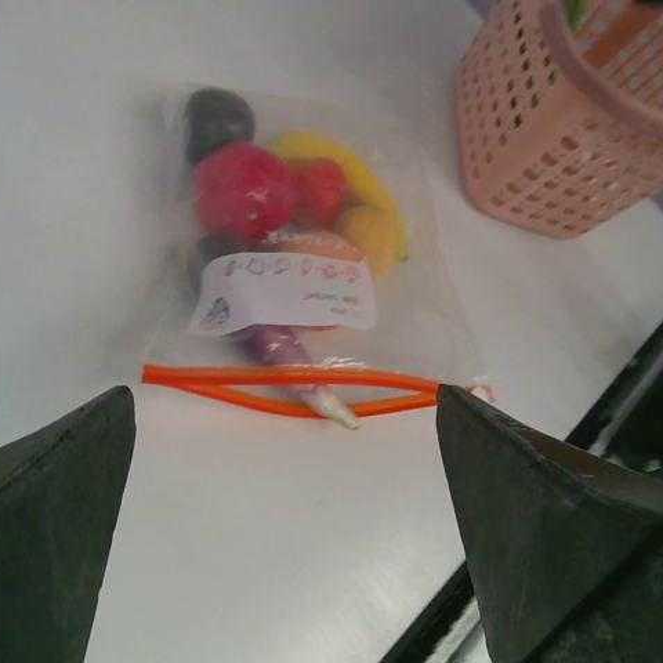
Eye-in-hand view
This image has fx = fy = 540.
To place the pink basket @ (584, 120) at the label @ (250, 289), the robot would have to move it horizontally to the left in the image.
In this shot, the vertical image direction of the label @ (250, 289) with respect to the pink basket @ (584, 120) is down.
